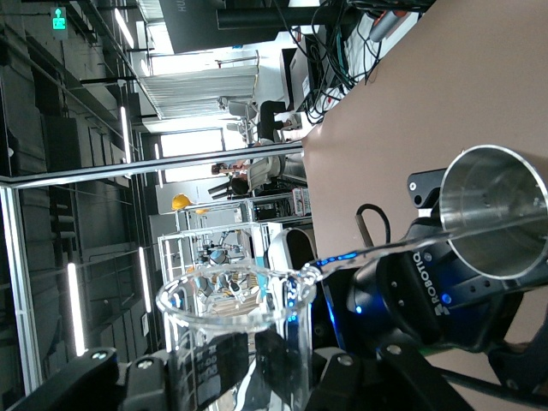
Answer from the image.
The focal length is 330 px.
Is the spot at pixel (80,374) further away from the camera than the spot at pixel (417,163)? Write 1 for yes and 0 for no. 0
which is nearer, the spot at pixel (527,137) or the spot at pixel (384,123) the spot at pixel (527,137)
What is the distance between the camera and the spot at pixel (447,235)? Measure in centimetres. 13.9 centimeters
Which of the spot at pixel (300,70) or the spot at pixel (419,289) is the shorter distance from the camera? the spot at pixel (419,289)
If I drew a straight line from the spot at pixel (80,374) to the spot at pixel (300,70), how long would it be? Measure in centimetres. 116.4 centimeters
